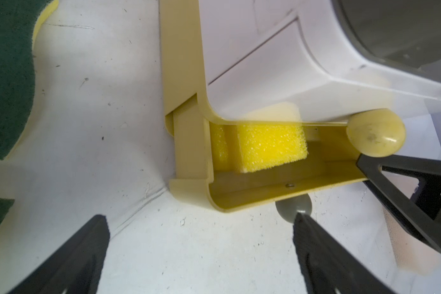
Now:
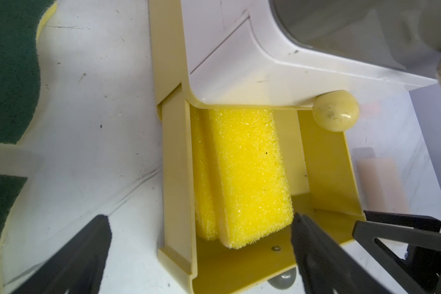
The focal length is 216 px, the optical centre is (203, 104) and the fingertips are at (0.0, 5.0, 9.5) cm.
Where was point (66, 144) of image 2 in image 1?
[62, 158]
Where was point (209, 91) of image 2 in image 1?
[231, 106]
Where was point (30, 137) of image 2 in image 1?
[21, 150]
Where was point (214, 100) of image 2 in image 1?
[236, 117]
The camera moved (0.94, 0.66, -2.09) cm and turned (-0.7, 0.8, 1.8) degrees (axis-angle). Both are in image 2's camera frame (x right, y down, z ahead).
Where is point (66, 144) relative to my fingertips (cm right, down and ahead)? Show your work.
Match in image 1: (62, 158)
Lens distortion: small
Corrected for the turn = (62, 158) rotated by (0.7, -0.8, -1.8) degrees = (60, 160)
Disparity in y = 160 − 144 = 16 px
Pixels from centre = 160 − 104 = 56 px
Depth = (focal length × move down − pixels from centre × move ahead) / disparity = (216 × 0.66 − 56 × (-2.09)) / 16 = (142.56 − (-117.04)) / 16 = 259.6 / 16 = 16.2 cm
Right of the camera ≈ -10.3 cm
Down from the camera ≈ 2.8 cm
Offset = (right, down, depth) − fingertips = (-10.3, 2.8, 16.2) − (0.0, 5.0, 9.5) = (-10.3, -2.2, 6.7) cm
If I closed now, would that point be between the fingertips? no
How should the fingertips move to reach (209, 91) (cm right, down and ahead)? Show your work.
Match in image 1: (231, 106)
Lens distortion: small
Corrected for the turn = (231, 106) rotated by (0.7, -0.8, -1.8) degrees = (228, 103)
Disparity in x = 228 − 209 = 19 px
Pixels from centre = 228 − 203 = 25 px
Depth = (focal length × move right − pixels from centre × move ahead) / disparity = (216 × 0.94 − 25 × (-2.09)) / 19 = (203.04 − (-52.25)) / 19 = 255.29 / 19 = 13.4 cm
Right of the camera = (x − centre x) × depth / focal length = (209 − 203) × 13.4 / 216 = 0.4 cm
Down from the camera = (y − centre y) × depth / focal length = (91 − 104) × 13.4 / 216 = -0.8 cm
Offset = (right, down, depth) − fingertips = (0.4, -0.8, 13.4) − (0.0, 5.0, 9.5) = (0.4, -5.8, 3.9) cm
If I closed now, would that point be between the fingertips? no
